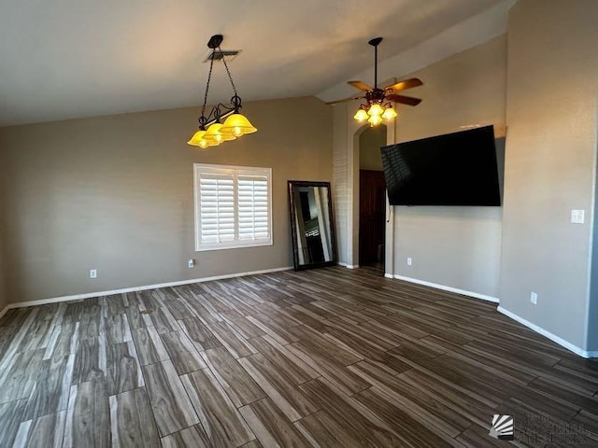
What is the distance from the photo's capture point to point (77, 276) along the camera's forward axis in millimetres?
4488

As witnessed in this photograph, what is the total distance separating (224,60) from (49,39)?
5.45ft

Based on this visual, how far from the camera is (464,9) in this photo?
3.55 metres

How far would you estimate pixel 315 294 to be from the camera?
4.65 meters

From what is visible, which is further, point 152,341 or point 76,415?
point 152,341

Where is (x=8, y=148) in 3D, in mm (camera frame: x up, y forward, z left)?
(999, 4016, 3852)

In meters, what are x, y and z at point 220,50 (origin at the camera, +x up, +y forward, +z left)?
(1.83, 3.19, 0.83)

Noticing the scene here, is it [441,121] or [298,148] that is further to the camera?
[298,148]

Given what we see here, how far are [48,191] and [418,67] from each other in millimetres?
5911

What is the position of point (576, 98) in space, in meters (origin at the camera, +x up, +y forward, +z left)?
(1.16, 2.79, -2.56)

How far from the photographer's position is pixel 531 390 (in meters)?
2.23

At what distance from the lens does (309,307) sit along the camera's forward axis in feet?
13.3

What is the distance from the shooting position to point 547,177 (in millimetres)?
3115

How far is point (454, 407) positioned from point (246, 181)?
15.5ft

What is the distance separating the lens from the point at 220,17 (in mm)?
2580

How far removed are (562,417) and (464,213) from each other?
3.02 metres

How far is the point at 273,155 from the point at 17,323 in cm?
456

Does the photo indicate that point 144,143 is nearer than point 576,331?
No

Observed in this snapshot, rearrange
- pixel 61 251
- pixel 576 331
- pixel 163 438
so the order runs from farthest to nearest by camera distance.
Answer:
pixel 61 251 → pixel 576 331 → pixel 163 438

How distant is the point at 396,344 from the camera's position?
117 inches

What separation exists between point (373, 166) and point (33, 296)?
22.1 feet

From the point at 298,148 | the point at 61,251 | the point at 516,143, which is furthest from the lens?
the point at 298,148

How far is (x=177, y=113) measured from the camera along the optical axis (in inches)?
199
